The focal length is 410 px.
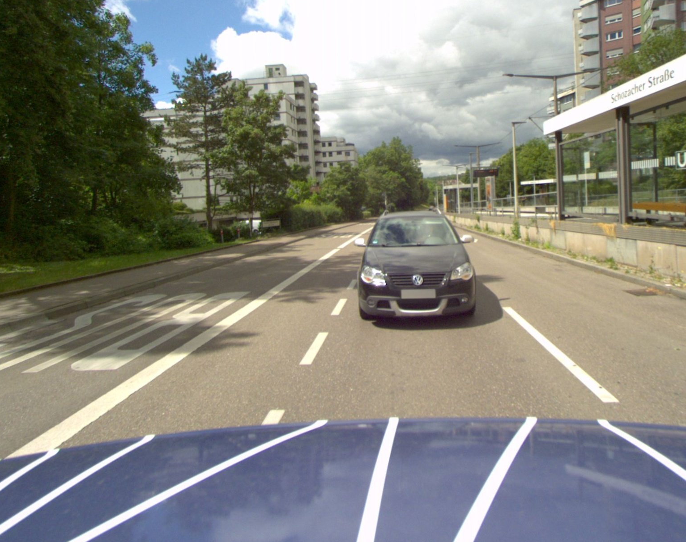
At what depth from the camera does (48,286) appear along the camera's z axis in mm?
9944

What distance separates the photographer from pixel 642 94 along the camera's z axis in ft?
21.8

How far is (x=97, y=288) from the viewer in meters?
10.1

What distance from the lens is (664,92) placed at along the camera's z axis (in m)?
6.05

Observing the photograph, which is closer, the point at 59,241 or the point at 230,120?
the point at 59,241

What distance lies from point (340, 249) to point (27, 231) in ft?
36.5

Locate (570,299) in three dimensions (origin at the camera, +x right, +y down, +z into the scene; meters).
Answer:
(3.95, 0.49, 6.71)

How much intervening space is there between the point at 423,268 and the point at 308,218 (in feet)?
91.9

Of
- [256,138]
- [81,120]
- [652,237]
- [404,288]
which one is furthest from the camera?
[256,138]

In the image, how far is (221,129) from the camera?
30.3 metres

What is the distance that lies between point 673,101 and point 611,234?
303 centimetres

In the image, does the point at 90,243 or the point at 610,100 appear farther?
the point at 90,243

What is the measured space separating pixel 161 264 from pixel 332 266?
562cm

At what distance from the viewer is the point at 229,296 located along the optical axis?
8.90 meters

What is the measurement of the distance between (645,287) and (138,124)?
74.9 ft

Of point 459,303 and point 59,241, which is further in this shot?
point 59,241

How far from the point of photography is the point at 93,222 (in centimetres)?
1836

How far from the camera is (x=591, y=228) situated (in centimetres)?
980

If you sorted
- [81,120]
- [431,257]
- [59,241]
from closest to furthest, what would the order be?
[431,257]
[81,120]
[59,241]

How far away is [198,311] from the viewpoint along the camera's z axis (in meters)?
7.75

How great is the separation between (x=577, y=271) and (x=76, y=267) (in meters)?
15.4

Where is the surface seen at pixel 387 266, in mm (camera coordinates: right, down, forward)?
(675, -80, 5855)

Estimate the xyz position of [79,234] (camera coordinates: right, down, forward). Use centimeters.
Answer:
(-1121, -175, 1925)
